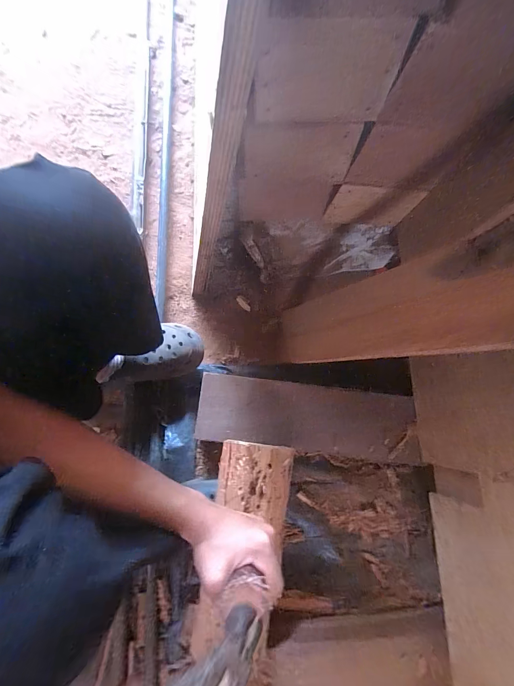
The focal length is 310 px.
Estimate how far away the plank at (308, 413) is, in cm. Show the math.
Edge pixels: (198, 405), (417, 433)
True size ≈ 38.1 cm
Apparent size = √((417 - 198)² + (433 - 405)²) = 221 px
Distance = focal length · true size / apparent size = 310 · 38.1 / 221 = 53.4 cm
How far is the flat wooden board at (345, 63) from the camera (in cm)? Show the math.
Edge pixels: (255, 70), (399, 68)
True size ≈ 15.6 cm
Apparent size = √((399 - 255)² + (70 - 68)²) = 144 px
Distance = focal length · true size / apparent size = 310 · 15.6 / 144 = 33.6 cm
